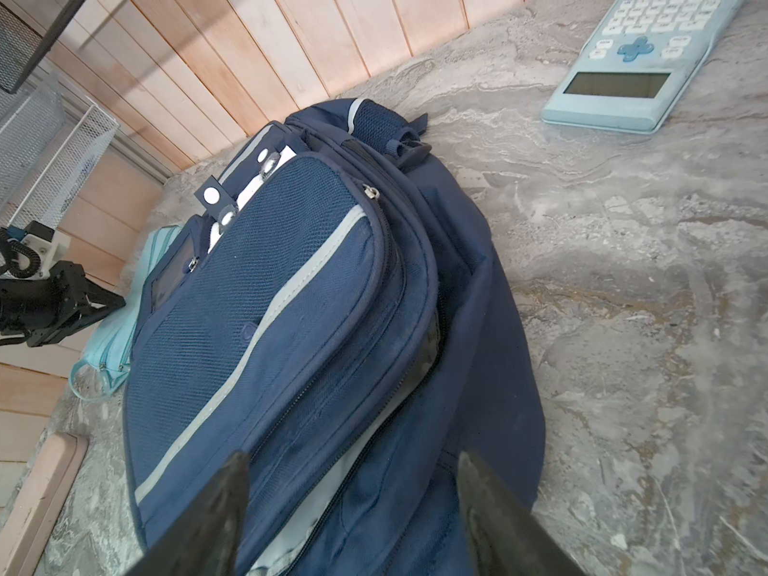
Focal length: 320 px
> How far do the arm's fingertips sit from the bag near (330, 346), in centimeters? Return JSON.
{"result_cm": 5.4}
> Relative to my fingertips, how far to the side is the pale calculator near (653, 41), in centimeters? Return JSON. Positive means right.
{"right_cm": 22.7}
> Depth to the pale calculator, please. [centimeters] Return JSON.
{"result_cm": 23.8}
